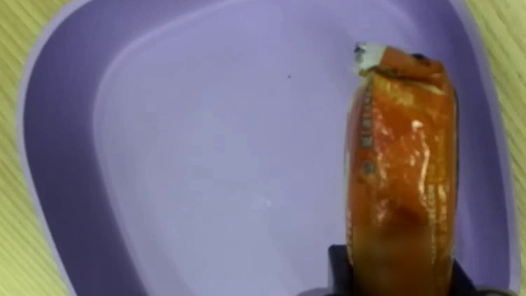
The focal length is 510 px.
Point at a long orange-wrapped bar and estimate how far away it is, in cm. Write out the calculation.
Pixel: (401, 120)
Opposite edges: (347, 215), (454, 218)
Size in the image = sqrt((454 - 347)^2 + (218 - 215)^2) = 107 px
Actual size ≈ 2.9 cm
Distance from the camera = focal length * actual size / size in the image = 510 * 2.9 / 107 = 13.8 cm
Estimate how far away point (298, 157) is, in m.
0.209
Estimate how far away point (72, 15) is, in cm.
18.2
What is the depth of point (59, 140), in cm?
21.4
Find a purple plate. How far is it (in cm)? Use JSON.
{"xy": [190, 81], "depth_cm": 21.0}
